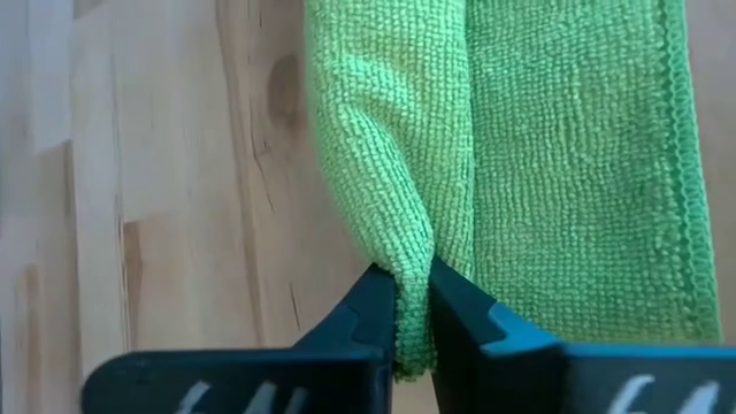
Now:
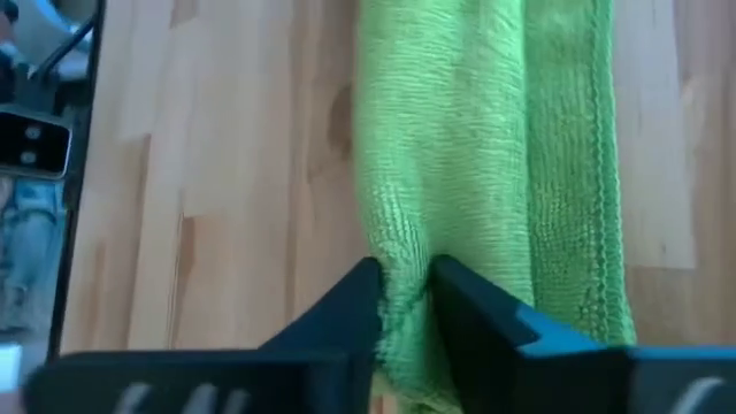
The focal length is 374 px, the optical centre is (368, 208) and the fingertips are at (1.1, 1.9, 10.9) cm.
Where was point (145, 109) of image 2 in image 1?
[59, 112]
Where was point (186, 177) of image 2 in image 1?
[121, 180]
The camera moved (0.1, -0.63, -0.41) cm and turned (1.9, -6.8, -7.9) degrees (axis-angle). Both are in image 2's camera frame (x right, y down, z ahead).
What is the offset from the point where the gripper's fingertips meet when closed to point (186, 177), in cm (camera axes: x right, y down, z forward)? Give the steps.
Match in image 1: (121, 180)
Lens distortion: small
With the camera's turn undone = (121, 180) rotated by (-1.9, 6.8, 7.9) degrees = (186, 165)
Disparity in y = 165 − 177 = -12 px
Pixels from centre = 165 − 208 = -43 px
Depth = (focal length × move down − pixels from centre × move ahead) / disparity = (374 × (-0.63) − (-43) × (-0.41)) / (-12) = (-235.62 − 17.63) / (-12) = -253.25 / (-12) = 21.1 cm
Right of the camera = (x − centre x) × depth / focal length = (186 − 368) × 21.1 / 374 = -10.3 cm
Down from the camera = (y − centre y) × depth / focal length = (177 − 208) × 21.1 / 374 = -1.7 cm
Offset = (right, down, depth) − fingertips = (-10.3, -1.7, 21.1) − (1.1, 1.9, 10.9) = (-11.4, -3.6, 10.2) cm
Would the fingertips close on that exact spot? no
